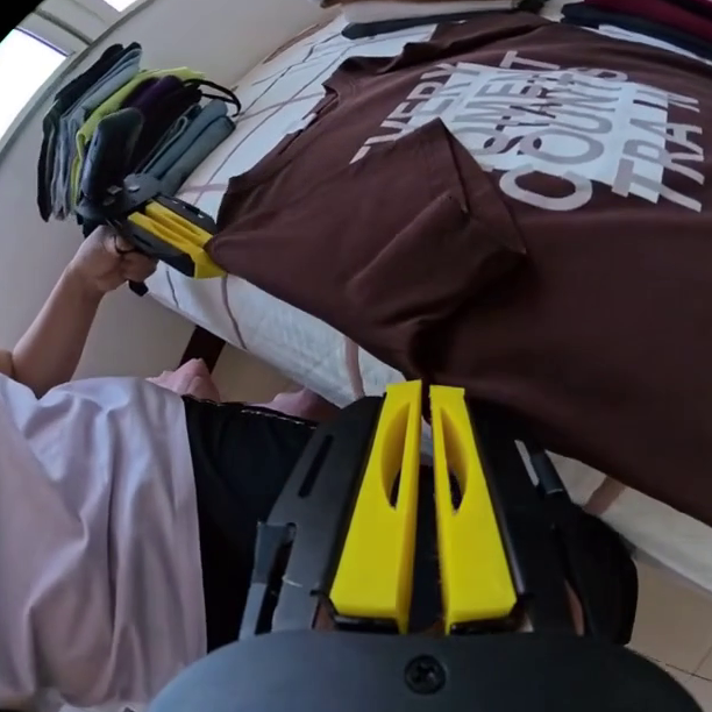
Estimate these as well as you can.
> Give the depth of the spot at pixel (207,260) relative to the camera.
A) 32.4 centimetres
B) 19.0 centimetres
A) 32.4 centimetres
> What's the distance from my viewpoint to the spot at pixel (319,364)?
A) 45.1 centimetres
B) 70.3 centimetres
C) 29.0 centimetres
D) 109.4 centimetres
C) 29.0 centimetres
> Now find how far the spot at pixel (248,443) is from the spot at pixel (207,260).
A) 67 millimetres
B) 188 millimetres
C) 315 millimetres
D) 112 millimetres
B) 188 millimetres
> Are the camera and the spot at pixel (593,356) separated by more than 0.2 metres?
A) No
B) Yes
A) No
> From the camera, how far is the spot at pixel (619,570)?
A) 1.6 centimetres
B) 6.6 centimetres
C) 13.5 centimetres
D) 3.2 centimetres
C) 13.5 centimetres
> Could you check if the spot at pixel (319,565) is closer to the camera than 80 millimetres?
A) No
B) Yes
B) Yes
